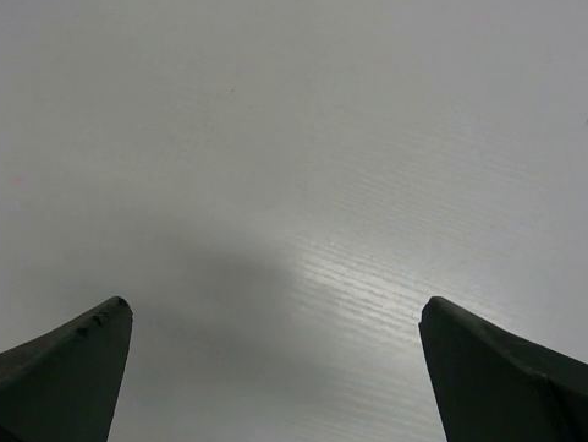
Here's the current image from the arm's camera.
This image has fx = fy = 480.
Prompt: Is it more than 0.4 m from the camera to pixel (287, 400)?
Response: No.

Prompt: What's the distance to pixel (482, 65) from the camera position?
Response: 0.310 m.

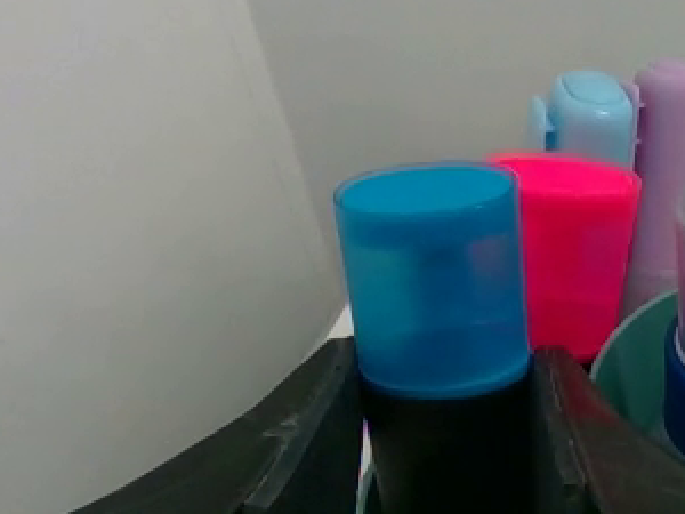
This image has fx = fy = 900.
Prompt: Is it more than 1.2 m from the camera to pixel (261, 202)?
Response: No.

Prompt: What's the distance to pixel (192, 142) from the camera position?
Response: 0.418 m.

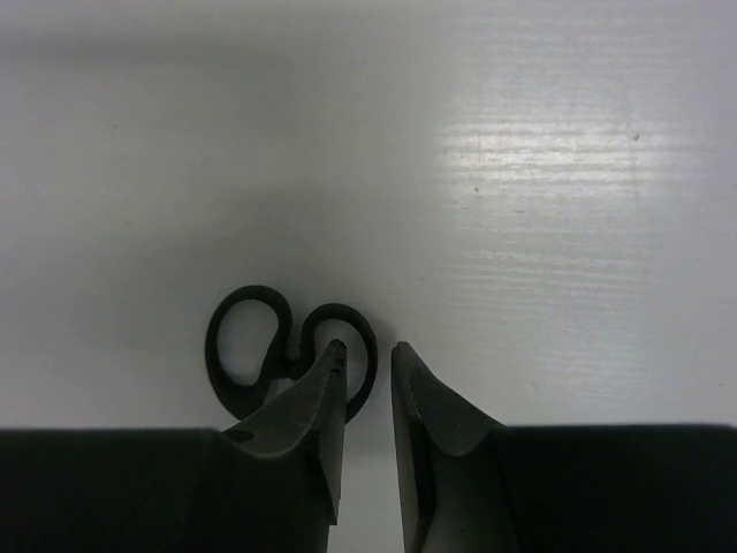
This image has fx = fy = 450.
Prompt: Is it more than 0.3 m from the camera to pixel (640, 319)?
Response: No.

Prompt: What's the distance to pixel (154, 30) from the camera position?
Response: 0.129 m.

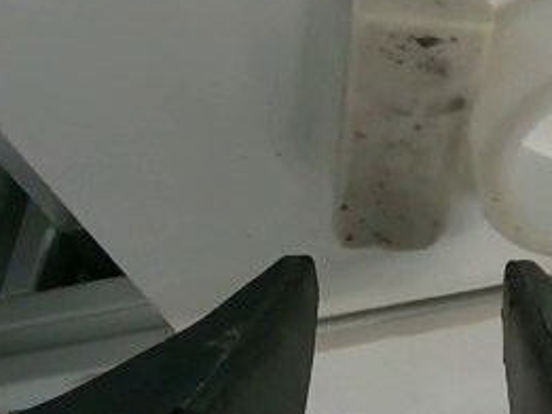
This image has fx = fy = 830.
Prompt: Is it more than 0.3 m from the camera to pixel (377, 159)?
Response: No.

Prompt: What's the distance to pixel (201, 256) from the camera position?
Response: 0.177 m.

